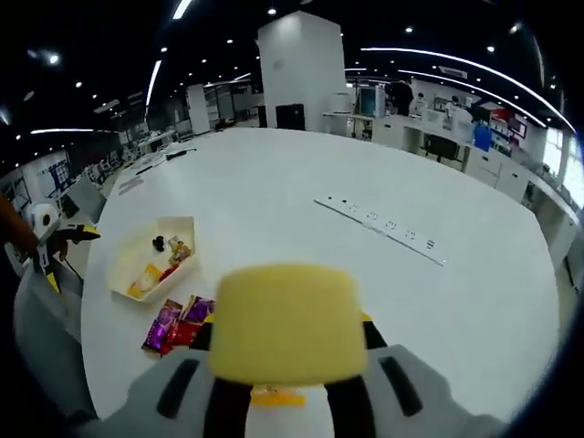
From the viewpoint of this photo, pixel (297,210) is 39.0 centimeters away.
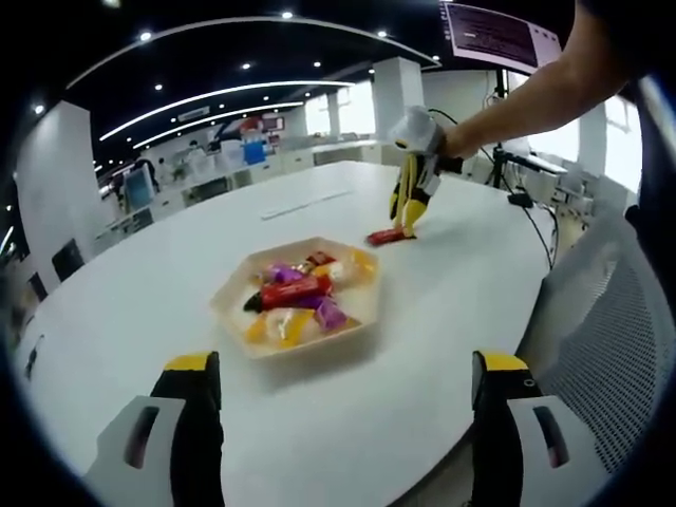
From the viewpoint of this photo, pixel (228,118) is 480.5 centimeters away.
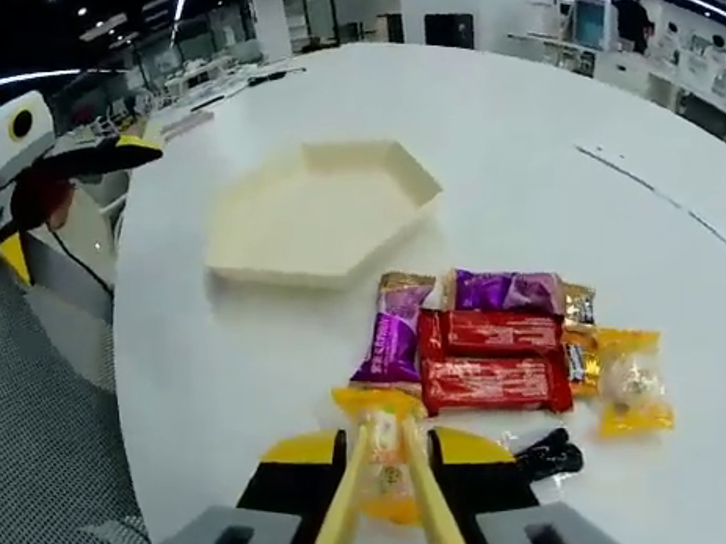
From the viewpoint of this photo, pixel (634,265) is 20.5 centimeters away.
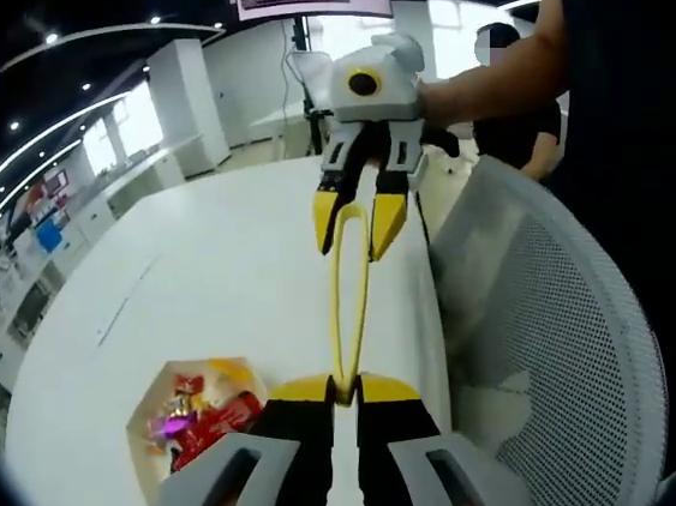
From the viewpoint of this photo, pixel (205,144) is 351.0 centimeters away.
